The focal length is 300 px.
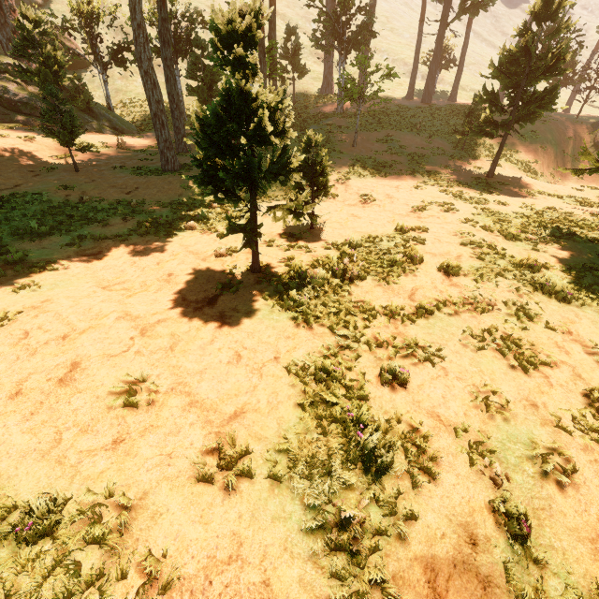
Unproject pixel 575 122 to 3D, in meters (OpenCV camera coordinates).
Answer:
(24.33, -15.66, 26.44)

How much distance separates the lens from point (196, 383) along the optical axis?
5.47m

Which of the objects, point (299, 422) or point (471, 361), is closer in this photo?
point (299, 422)

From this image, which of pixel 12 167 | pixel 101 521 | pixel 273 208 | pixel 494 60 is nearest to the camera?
pixel 101 521

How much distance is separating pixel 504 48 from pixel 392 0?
74.3 meters

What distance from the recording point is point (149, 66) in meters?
14.9

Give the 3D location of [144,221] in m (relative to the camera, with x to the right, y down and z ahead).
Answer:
(-6.60, -3.33, 12.76)

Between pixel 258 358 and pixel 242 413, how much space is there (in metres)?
1.30

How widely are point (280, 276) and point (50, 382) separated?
5.85 meters

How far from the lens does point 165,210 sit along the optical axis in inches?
556

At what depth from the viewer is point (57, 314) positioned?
6.67 meters

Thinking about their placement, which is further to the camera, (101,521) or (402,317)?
(402,317)

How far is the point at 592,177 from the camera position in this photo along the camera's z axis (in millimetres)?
24703

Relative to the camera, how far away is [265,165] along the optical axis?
18719 mm

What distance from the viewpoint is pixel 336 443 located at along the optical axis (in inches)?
187

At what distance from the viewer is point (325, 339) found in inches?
268

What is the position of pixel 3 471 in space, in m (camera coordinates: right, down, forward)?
(-3.77, 2.19, 3.82)

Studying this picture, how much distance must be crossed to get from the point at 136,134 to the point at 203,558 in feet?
99.9

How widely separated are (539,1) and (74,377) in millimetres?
24514

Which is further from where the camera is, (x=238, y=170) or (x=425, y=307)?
(x=425, y=307)

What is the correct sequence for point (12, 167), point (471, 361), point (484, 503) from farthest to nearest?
point (12, 167) > point (471, 361) > point (484, 503)

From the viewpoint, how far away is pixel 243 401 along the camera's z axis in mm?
5285

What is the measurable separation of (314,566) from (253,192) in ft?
25.0
